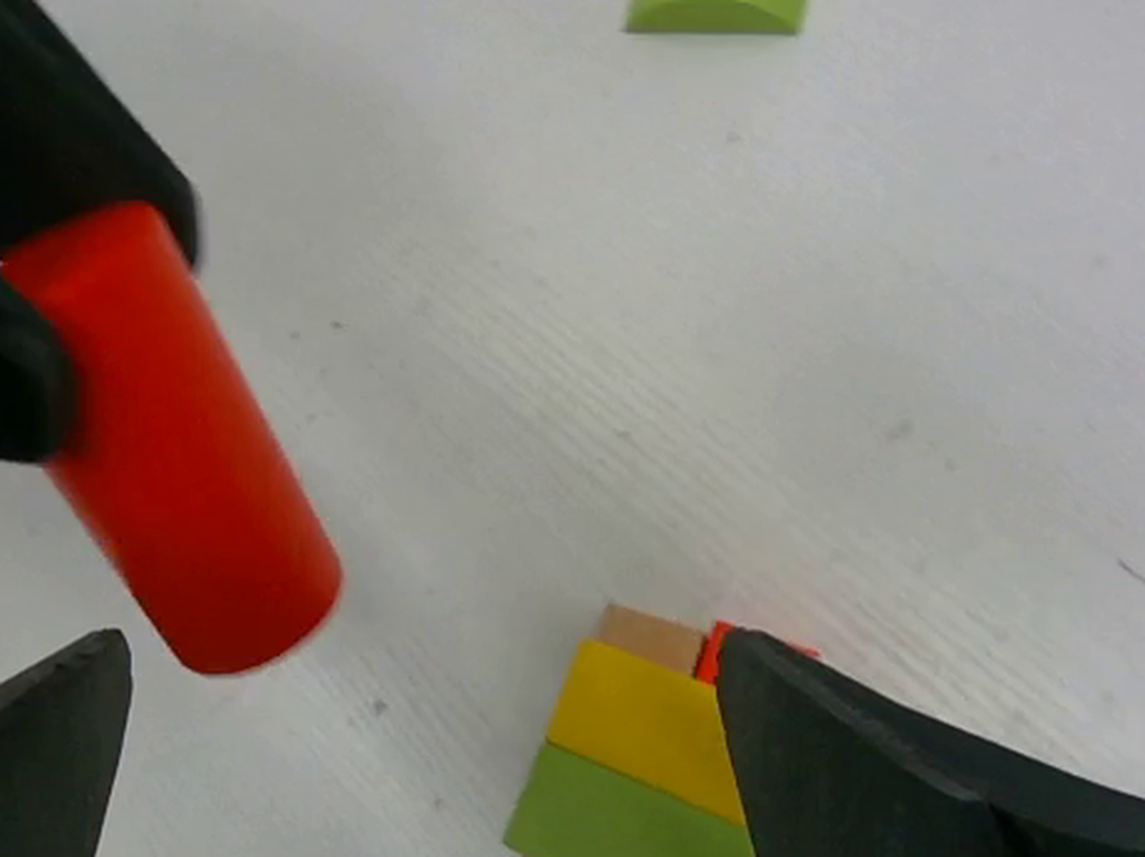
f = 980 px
1. If a person looks straight into the lens, is the red cylinder at (172, 461) on their right side relative to the wood block tower?
Yes
2. A time-of-flight sensor at the camera times light round trips. Which gives the shorter round trip: the wood block tower or the red cylinder at (172, 461)?
The red cylinder
3. If the camera pans steadily, which direction, right or left, makes the red cylinder at (172, 461) drop out of view soonest?
Right
4. If the two objects were actually the same size, which would look smaller in the image, the red cylinder at (172, 461) or the wood block tower?
The wood block tower
